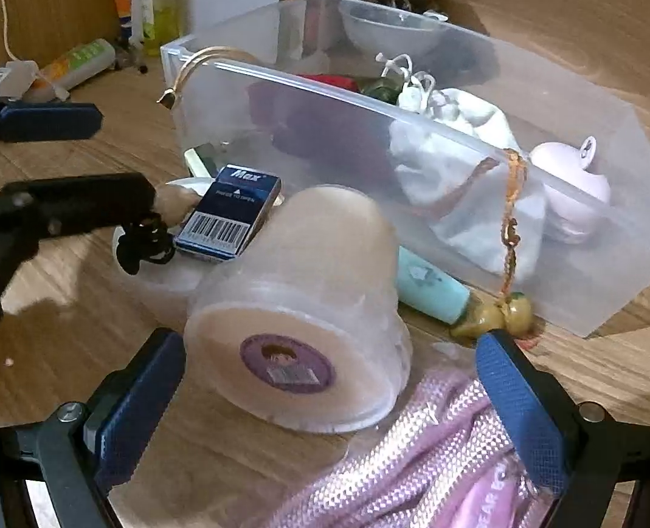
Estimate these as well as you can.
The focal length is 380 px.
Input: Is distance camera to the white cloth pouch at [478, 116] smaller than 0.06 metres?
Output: No.
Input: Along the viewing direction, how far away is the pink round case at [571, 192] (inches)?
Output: 4.3 inches.
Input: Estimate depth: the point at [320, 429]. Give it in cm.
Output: 12.4 centimetres.
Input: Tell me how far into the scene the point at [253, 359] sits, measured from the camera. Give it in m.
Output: 0.107 metres.
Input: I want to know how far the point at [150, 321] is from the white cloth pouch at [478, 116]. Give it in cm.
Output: 17.8 centimetres.
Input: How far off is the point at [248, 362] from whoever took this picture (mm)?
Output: 108 millimetres.
